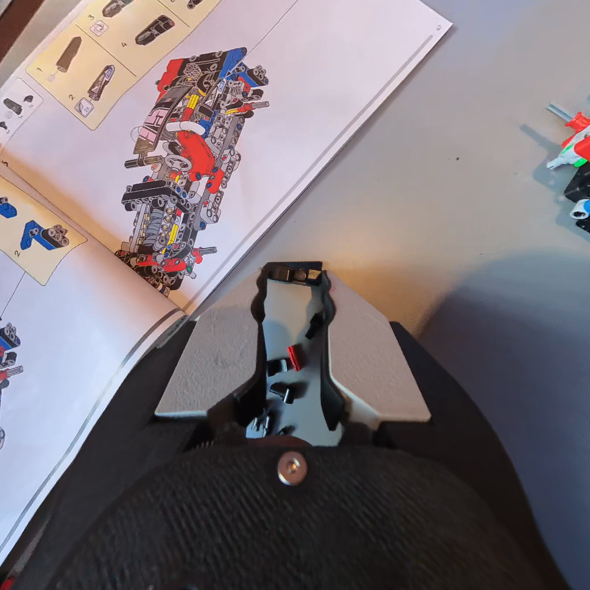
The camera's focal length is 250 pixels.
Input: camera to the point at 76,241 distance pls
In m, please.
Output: 0.137
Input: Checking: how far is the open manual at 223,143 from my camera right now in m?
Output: 0.156
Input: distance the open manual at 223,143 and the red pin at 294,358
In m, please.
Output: 0.141
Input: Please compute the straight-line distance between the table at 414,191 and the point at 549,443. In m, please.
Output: 0.169
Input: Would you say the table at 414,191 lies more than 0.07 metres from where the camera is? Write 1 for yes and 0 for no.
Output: 1
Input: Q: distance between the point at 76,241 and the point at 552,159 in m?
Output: 0.284
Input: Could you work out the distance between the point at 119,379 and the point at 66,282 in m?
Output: 0.060
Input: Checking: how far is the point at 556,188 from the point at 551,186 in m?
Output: 0.003
